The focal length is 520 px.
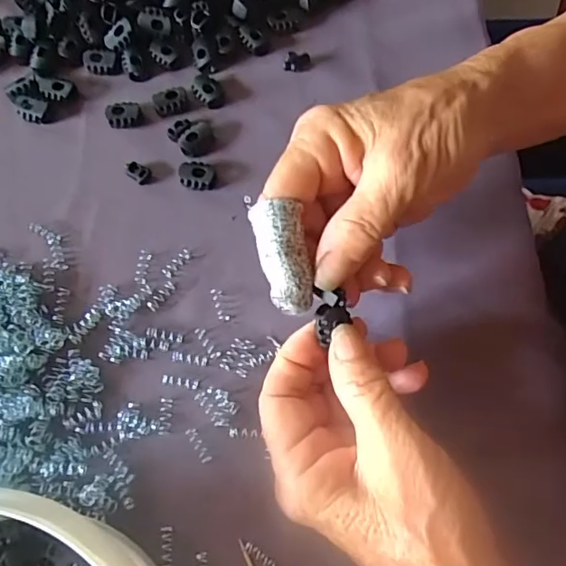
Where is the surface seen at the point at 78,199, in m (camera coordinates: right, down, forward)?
(-0.122, -0.050, 0.308)

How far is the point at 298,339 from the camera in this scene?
22.9 cm

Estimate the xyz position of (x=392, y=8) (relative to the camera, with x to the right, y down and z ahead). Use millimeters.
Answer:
(75, -186, 352)

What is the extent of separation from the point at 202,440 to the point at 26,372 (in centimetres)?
9.6

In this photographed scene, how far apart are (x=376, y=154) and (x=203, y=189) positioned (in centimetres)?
12.5

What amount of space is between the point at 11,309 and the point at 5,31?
0.636 ft

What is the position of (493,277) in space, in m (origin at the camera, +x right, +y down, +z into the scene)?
(0.115, -0.003, 0.282)

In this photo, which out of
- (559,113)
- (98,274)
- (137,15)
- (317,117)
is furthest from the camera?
(137,15)

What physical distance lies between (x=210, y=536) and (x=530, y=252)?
0.228 metres

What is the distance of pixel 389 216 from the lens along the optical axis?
21.0 cm

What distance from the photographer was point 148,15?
0.326 metres

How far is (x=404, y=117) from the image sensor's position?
0.211 metres

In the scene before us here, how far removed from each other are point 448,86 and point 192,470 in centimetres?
21.1

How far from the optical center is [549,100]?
24.9cm

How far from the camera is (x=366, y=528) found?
0.187 m

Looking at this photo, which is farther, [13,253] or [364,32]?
[364,32]

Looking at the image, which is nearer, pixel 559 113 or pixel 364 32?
pixel 559 113

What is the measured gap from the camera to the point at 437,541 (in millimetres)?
178

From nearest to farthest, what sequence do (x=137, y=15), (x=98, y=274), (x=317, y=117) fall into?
(x=317, y=117) → (x=98, y=274) → (x=137, y=15)

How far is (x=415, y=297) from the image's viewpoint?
0.272 m

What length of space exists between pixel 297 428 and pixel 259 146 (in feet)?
0.578

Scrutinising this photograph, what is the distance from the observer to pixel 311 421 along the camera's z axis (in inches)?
8.54

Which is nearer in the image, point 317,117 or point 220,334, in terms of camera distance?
point 317,117
